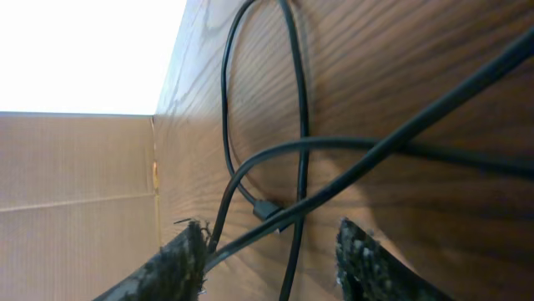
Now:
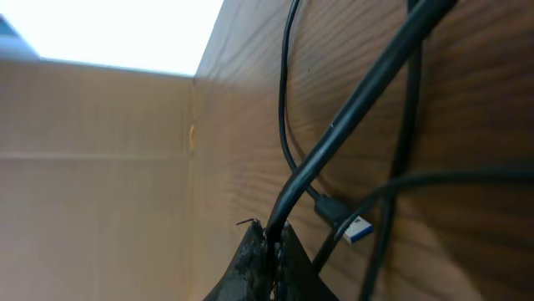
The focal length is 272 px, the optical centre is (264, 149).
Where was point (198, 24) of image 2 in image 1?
[152, 67]
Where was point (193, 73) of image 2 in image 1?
[153, 112]
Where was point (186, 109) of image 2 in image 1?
[147, 148]
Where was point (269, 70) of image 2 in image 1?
[215, 103]
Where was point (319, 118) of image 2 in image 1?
[253, 138]
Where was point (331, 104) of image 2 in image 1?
[259, 125]
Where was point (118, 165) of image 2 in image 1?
[78, 211]
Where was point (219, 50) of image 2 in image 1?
[174, 89]
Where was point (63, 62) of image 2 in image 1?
[13, 112]
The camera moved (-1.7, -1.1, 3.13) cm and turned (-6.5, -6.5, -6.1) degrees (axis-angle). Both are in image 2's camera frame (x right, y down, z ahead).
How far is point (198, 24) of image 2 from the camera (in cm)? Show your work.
Same point in image 1: (152, 67)
Lens distortion: small
With the camera's turn undone = (152, 67) rotated by (6.5, 6.5, 6.1) degrees = (193, 26)
Disparity in x = 193 − 198 = -5 px, too small to triangulate
Depth ≈ 48.1 cm
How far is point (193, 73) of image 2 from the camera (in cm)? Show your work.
Same point in image 1: (153, 112)
Lens distortion: small
With the camera's turn undone = (153, 112) rotated by (6.5, 6.5, 6.1) degrees = (191, 72)
Disparity in x = 191 − 193 = -2 px, too small to triangulate
Depth ≈ 69.8 cm
